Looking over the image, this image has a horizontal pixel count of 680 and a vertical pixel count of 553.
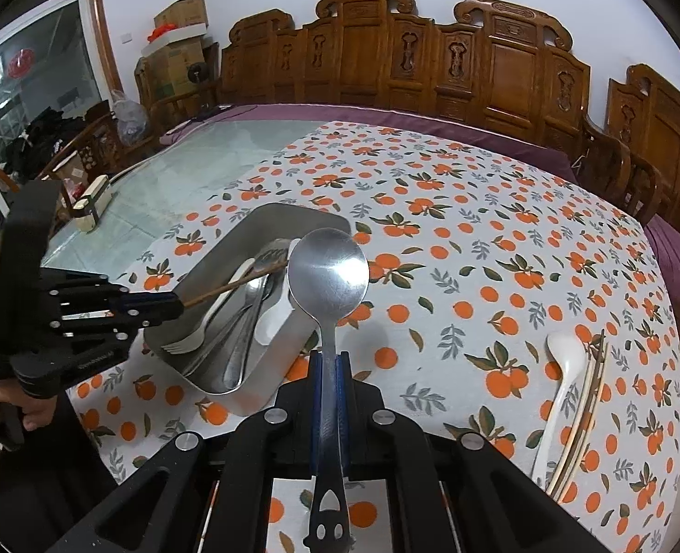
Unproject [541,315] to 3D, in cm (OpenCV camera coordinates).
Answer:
(22.0, 3.9, 25.1)

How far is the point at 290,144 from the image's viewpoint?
58.7 centimetres

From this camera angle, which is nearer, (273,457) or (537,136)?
(273,457)

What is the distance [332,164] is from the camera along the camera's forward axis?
1.616ft

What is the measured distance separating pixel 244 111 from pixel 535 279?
1652mm

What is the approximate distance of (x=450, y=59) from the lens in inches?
35.40

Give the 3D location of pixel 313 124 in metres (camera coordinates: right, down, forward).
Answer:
(-0.066, -0.408, 0.686)

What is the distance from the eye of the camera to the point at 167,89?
4.342 feet

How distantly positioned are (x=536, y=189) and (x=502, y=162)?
0.354 ft

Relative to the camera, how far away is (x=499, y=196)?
0.406 m

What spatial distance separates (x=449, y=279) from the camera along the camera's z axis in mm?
293

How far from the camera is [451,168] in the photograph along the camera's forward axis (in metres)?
0.471

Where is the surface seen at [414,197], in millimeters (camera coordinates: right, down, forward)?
(111, -118, 405)

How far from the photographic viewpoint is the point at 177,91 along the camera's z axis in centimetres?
133.9

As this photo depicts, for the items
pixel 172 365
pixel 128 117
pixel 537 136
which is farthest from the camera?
pixel 128 117

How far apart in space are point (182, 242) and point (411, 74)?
1218 mm

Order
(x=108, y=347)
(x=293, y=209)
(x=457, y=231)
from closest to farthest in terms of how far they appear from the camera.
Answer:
1. (x=108, y=347)
2. (x=293, y=209)
3. (x=457, y=231)

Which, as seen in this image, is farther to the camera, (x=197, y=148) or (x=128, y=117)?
(x=128, y=117)

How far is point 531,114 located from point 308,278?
4.145 feet

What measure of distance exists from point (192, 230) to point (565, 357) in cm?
50.4

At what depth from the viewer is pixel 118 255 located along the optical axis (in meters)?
0.384

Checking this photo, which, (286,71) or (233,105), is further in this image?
(233,105)

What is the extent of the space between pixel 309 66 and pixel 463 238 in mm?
1438
